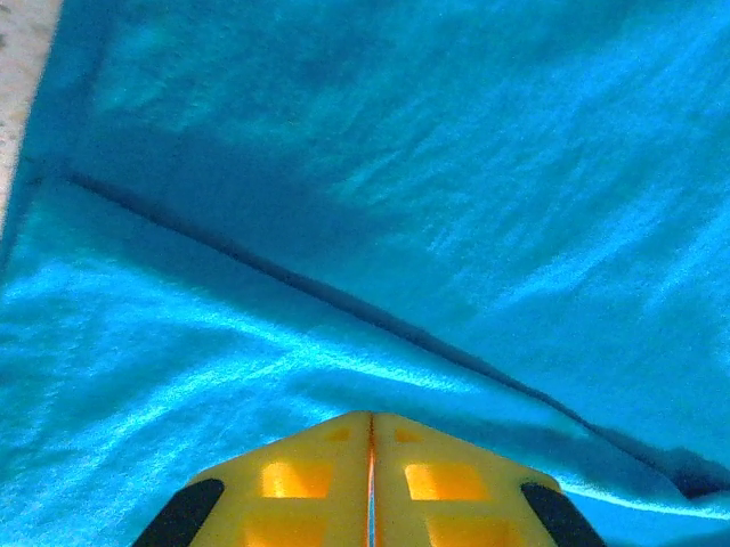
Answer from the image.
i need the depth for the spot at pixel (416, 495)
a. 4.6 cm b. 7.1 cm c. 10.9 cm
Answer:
b. 7.1 cm
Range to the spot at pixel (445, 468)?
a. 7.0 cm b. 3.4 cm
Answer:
a. 7.0 cm
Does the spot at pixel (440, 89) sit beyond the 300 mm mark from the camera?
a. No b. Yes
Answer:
a. No
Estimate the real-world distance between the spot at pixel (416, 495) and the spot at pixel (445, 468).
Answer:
0.6 cm
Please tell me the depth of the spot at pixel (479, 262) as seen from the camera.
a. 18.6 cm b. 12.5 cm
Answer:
b. 12.5 cm
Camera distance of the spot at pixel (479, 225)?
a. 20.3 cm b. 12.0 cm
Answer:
b. 12.0 cm
